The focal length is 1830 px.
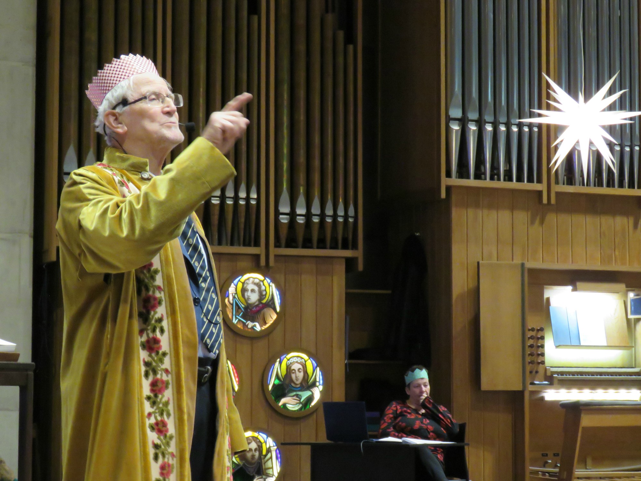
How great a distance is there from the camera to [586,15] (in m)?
14.9

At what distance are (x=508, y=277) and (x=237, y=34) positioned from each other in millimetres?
2759

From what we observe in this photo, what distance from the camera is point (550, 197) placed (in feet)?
47.1

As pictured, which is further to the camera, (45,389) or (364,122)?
(364,122)

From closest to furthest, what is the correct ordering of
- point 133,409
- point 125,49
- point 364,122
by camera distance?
point 133,409, point 125,49, point 364,122

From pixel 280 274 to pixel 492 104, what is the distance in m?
2.27

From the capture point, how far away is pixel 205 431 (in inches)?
165

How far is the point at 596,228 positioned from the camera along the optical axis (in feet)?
48.3

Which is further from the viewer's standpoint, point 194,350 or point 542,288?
point 542,288

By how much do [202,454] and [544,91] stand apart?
1067 centimetres

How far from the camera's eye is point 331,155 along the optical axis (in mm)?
13625

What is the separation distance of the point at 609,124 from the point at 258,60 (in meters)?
3.13

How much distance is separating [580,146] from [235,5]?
304cm

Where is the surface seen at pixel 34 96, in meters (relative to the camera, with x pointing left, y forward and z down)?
(1.89, 12.08, -0.95)

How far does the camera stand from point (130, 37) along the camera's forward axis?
12.9 meters

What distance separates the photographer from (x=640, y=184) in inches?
591

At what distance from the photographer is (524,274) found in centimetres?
1395

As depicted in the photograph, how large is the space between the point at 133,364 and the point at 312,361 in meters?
9.50

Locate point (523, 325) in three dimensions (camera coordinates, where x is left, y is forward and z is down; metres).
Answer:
(-1.55, 13.94, 0.65)

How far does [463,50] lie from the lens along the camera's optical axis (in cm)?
1413

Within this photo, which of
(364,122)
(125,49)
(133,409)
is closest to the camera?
(133,409)

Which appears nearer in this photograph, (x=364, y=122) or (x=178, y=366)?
(x=178, y=366)

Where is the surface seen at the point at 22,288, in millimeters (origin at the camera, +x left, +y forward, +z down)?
(1913, 11750, 308)
